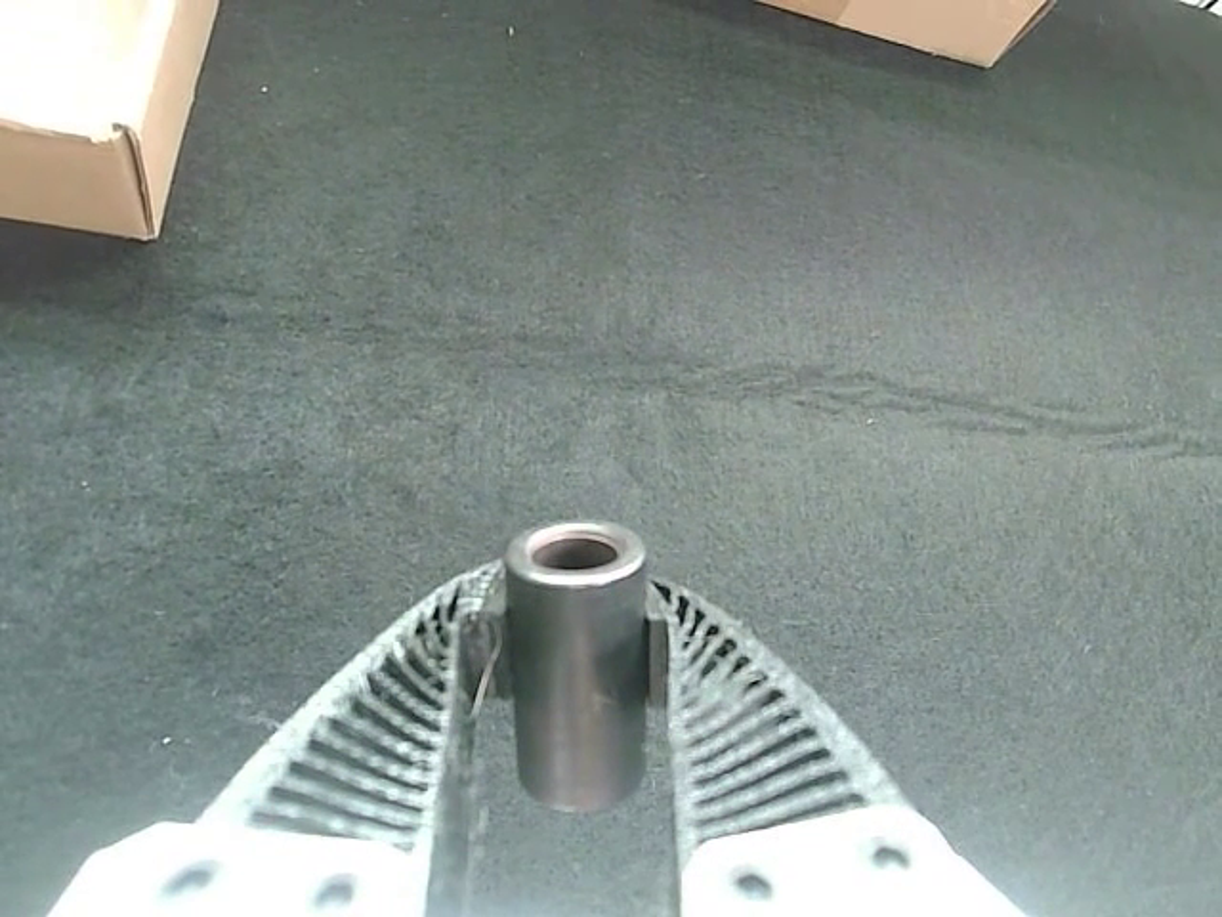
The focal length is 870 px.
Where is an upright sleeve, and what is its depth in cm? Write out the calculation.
Location: (571, 669)
Opposite edges: (573, 522), (579, 810)
Size in the image = sqrt((579 - 573)**2 + (810 - 522)**2) = 288 px
True size ~ 4.2 cm
Depth = focal length * true size / size in the image = 870 * 4.2 / 288 = 12.7 cm
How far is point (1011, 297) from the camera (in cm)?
35.4
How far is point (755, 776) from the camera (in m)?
0.09
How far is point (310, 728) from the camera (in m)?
0.09
